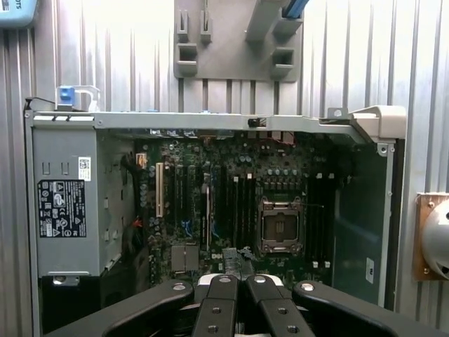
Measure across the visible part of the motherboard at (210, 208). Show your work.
Physical size ≈ 32.3 cm
Edge pixels: (137, 207), (333, 210)
Apparent size = sqrt((333 - 137)^2 + (210 - 207)^2) = 196 px
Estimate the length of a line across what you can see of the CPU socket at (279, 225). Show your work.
Physical size ≈ 8.4 cm
Edge pixels: (279, 252), (280, 202)
Apparent size = sqrt((280 - 279)^2 + (252 - 202)^2) = 50 px
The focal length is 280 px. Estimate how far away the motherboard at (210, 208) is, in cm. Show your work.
Distance = focal length * physical size / apparent size = 280 * 32.3 / 196 = 46.1 cm
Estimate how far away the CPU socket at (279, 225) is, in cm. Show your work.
Distance = focal length * physical size / apparent size = 280 * 8.4 / 50 = 47.0 cm
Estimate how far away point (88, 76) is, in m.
0.450
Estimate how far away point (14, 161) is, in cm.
45.6
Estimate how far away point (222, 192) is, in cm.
45.1
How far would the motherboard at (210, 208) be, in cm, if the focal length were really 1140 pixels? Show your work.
Distance = focal length * physical size / apparent size = 1140 * 32.3 / 196 = 187.9 cm
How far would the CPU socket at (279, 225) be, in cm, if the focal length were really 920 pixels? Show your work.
Distance = focal length * physical size / apparent size = 920 * 8.4 / 50 = 154.6 cm
